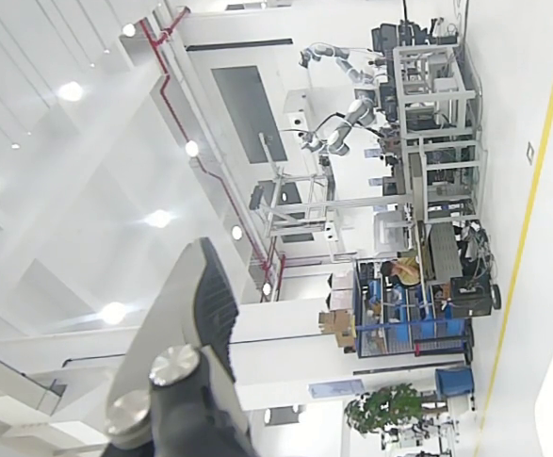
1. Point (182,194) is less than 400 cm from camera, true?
no
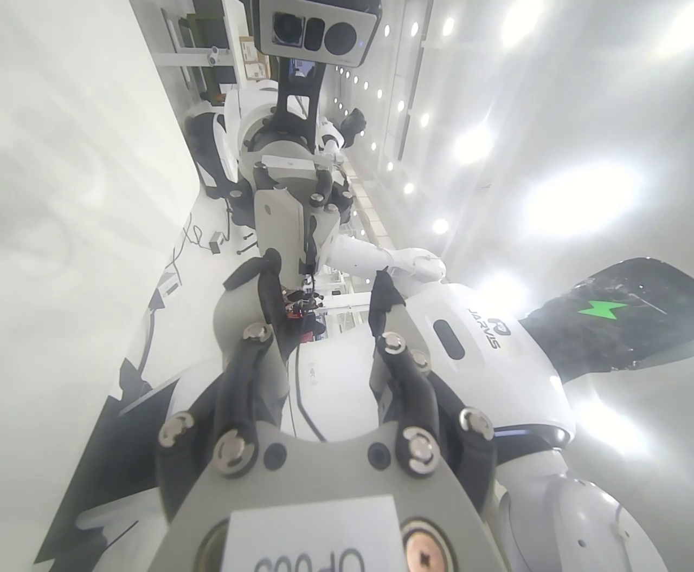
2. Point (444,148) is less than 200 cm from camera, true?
no
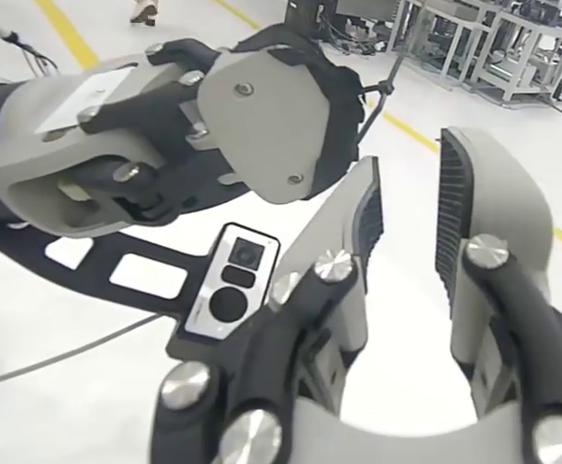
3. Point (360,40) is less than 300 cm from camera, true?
no
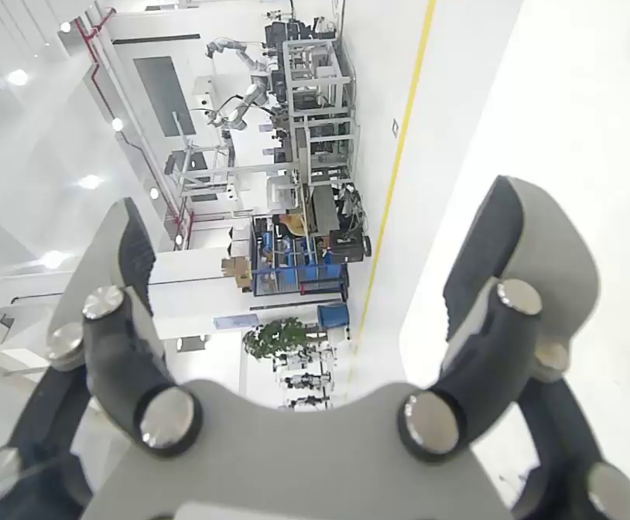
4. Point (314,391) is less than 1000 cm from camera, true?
yes
